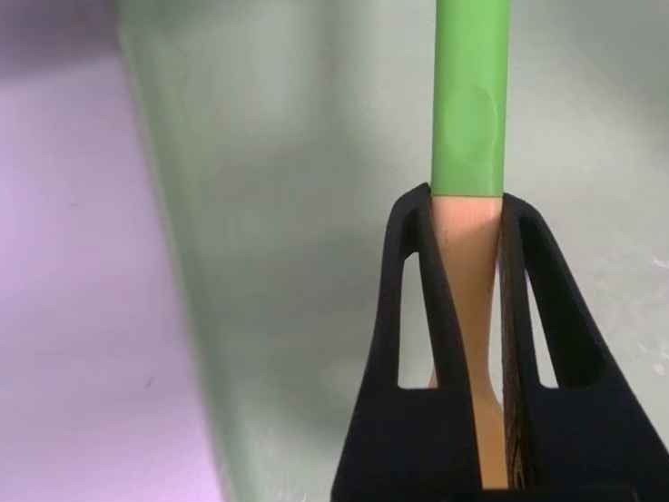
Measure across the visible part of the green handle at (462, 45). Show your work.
Physical size ≈ 1.6 cm
Edges: (436, 45), (506, 47)
Size in the image = √((506 - 436)² + (47 - 45)²) = 70 px
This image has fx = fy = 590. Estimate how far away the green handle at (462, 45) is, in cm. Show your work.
Distance from the camera = focal length × physical size / size in the image = 590 × 1.6 / 70 = 13.5 cm
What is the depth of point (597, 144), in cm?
19.0
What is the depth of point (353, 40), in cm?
18.6
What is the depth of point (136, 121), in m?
0.19
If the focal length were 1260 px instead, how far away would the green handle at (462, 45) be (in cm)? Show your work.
Distance from the camera = focal length × physical size / size in the image = 1260 × 1.6 / 70 = 28.8 cm
